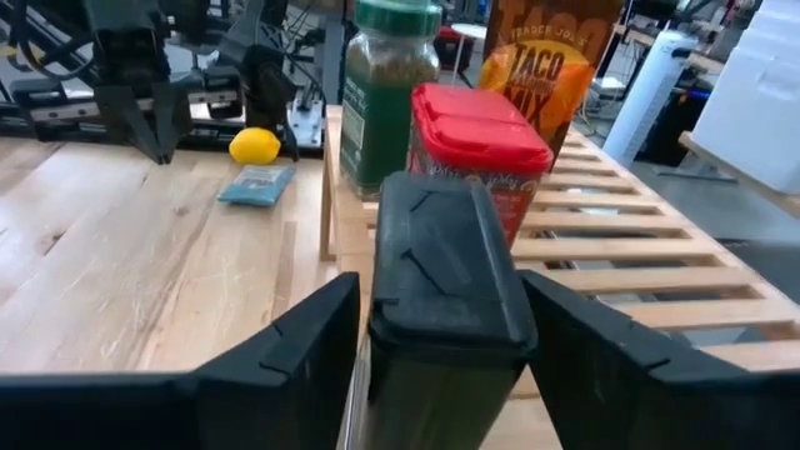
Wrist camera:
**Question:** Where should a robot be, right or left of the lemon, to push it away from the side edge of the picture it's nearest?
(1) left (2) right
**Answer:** 1

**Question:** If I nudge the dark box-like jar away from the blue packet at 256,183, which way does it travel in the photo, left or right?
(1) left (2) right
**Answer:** 2

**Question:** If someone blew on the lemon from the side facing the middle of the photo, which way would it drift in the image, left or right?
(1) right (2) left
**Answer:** 2

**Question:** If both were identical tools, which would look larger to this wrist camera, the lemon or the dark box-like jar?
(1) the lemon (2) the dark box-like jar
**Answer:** 2

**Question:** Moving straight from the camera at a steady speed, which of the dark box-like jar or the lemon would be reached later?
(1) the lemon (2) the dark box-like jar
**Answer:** 1

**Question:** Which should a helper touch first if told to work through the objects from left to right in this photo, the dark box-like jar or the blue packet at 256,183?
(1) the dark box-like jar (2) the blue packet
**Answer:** 2

